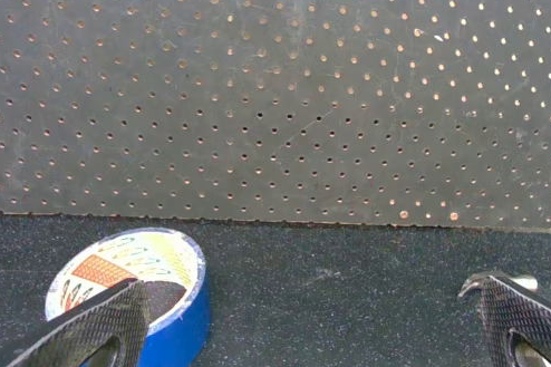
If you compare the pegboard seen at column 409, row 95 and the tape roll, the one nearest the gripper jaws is the tape roll.
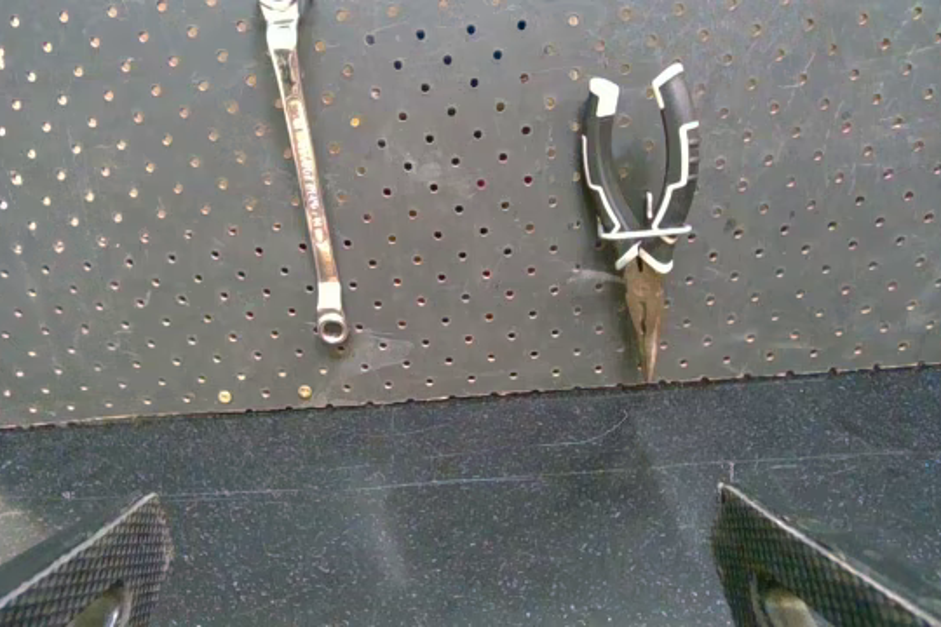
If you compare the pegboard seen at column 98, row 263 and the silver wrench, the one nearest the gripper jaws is the silver wrench.
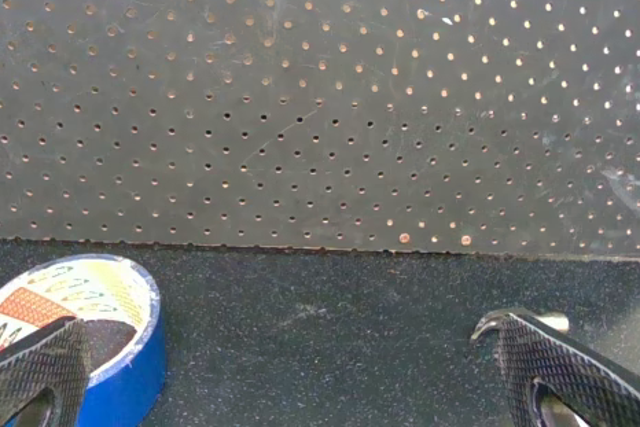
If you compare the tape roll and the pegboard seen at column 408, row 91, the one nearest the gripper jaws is the tape roll.
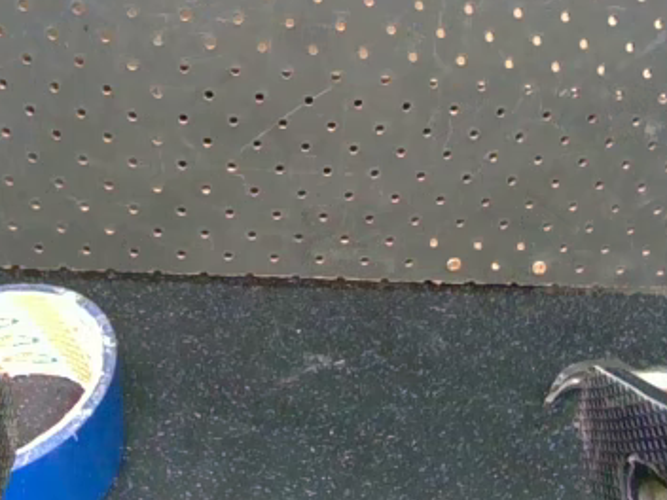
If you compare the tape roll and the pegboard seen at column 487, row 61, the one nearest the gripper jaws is the tape roll.
